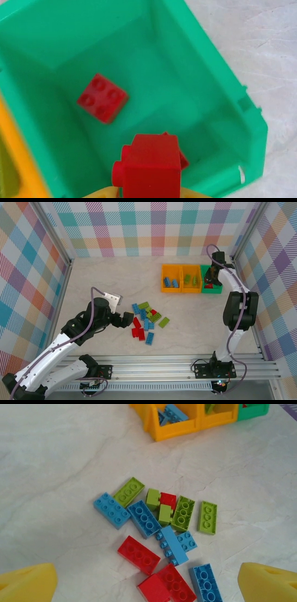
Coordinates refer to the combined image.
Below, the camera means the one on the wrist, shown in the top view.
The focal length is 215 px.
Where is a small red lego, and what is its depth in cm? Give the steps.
Location: (102, 97)
Opposite edges: (86, 87), (119, 111)
Apparent size = sqrt((119 - 86)^2 + (111 - 87)^2) = 41 px
Actual size ≈ 3.4 cm
Depth = focal length * actual size / apparent size = 215 * 3.4 / 41 = 17.8 cm
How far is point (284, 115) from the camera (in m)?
0.18
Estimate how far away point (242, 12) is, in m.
0.19
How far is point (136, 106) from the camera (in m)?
0.20
